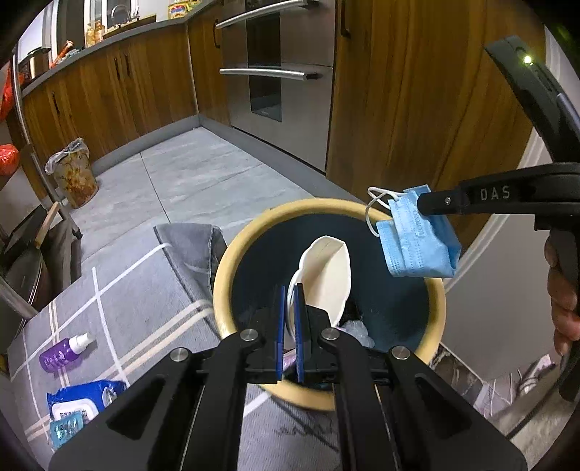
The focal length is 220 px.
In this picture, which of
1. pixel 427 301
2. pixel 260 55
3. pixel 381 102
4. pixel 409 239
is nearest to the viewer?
pixel 409 239

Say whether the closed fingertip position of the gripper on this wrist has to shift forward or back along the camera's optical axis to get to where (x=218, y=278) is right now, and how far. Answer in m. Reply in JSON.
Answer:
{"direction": "forward", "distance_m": 0.092}

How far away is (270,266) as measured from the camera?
12.53 inches

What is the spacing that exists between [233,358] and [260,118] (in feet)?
2.708

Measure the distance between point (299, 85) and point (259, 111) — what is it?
0.256 metres

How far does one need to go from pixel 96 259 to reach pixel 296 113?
0.812 m

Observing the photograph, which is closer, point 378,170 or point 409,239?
point 409,239

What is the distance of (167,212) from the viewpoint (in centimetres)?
70.1

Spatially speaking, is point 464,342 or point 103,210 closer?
point 464,342

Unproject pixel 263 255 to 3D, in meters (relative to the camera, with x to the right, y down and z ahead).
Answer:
(-0.032, 0.024, 0.294)

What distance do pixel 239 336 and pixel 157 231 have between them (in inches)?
11.94

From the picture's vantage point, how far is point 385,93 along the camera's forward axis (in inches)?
13.81

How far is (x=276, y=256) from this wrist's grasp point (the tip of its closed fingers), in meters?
0.186

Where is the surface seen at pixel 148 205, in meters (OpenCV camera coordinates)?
(-0.537, -0.124, 0.733)

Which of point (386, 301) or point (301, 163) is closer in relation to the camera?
point (386, 301)

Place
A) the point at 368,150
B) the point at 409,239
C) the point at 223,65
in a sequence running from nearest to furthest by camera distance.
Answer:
1. the point at 409,239
2. the point at 368,150
3. the point at 223,65

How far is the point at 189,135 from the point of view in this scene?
1.186 meters

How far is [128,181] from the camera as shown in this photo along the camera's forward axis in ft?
2.853

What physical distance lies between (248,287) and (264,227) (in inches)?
3.12

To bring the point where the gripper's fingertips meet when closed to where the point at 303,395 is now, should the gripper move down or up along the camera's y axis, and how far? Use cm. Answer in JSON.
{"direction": "down", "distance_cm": 9.3}

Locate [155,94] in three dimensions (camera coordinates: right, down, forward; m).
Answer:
(-0.770, -0.834, 0.928)

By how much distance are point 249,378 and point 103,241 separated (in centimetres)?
85.4

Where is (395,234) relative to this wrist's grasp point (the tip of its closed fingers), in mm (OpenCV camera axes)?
(95, -38, 51)

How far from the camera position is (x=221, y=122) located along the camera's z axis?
3.299ft

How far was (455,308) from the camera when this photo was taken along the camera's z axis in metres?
0.332

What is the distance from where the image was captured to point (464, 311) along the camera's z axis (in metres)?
0.314

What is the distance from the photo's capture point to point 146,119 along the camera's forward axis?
0.991m
